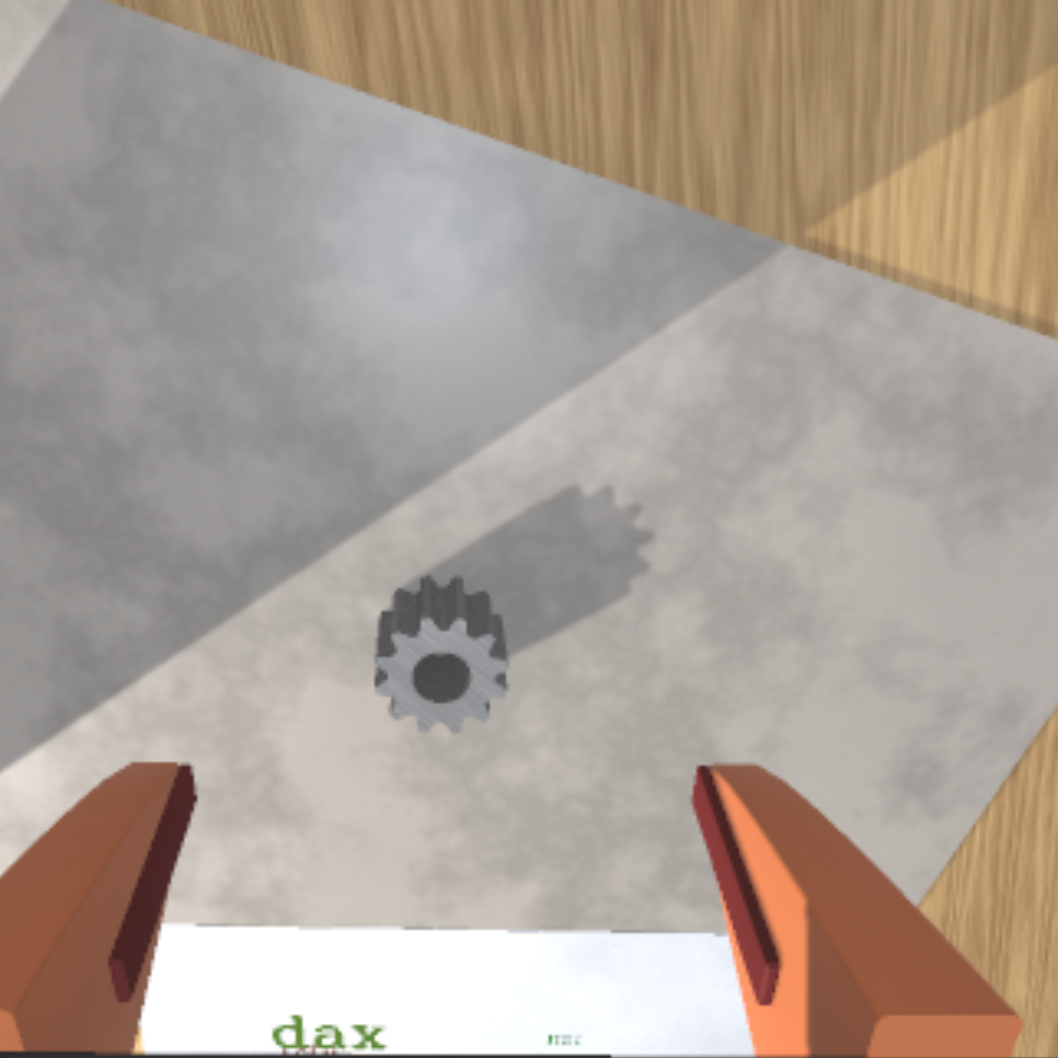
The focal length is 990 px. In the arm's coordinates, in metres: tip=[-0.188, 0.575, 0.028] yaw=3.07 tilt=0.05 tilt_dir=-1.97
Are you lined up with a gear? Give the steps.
Gear: at (441, 675)
Spot straight below the gripper: (435, 462)
Error right in the image ≈ 0.002 m
Error up in the image ≈ -0.049 m
Image right, in the arm's axes = (cos(yaw), sin(yaw)) = (cos(3.07), sin(3.07)) = (-0.997, 0.072)
Image up, in the arm's axes = (-sin(yaw), cos(yaw)) = (-0.072, -0.997)
Move = error right × image right + error up × image up = 0.002 × (-0.997, 0.072) + (-0.049) × (-0.072, -0.997) = (0.002, 0.049) m
New position = tip + move = (-0.188, 0.575) + (0.002, 0.049) = (-0.186, 0.624) m
Distance to move = √(0.002² + 0.049²) = 0.049 m
Lined up (within 0.02 m)? 0.049 ≥ 0.02, so no
